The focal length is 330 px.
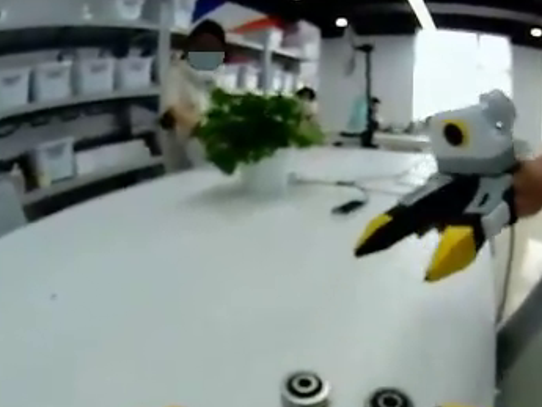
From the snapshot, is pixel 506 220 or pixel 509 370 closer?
pixel 506 220

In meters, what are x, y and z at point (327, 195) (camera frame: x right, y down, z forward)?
(0.155, -0.023, 0.916)

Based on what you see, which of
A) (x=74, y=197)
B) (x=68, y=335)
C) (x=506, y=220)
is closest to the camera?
(x=506, y=220)

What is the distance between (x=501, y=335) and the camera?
11.68 inches

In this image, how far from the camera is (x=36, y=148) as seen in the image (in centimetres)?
188.2

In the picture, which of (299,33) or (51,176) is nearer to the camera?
(51,176)

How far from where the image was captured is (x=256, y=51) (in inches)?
136.92

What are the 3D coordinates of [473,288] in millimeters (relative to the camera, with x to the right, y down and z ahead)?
(286, 113, 399)

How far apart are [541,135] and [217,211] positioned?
5064mm

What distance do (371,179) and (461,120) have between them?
86.0 cm

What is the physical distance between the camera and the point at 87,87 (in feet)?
6.325

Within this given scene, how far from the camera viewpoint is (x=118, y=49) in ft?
7.973

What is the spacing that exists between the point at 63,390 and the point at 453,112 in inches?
18.35

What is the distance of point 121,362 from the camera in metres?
0.304

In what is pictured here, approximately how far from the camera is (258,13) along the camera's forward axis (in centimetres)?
385.0

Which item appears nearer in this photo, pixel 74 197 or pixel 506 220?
pixel 506 220

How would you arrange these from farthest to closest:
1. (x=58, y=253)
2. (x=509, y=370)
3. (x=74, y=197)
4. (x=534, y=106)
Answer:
(x=534, y=106), (x=74, y=197), (x=58, y=253), (x=509, y=370)

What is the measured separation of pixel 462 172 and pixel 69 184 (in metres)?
2.343

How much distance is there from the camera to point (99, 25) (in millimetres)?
1862

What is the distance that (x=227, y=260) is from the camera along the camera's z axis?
54.1cm

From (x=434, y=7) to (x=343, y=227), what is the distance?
479.8 centimetres

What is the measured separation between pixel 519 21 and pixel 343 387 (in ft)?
18.716

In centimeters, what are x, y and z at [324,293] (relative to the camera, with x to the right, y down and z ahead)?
(7.0, 11.7, 42.3)
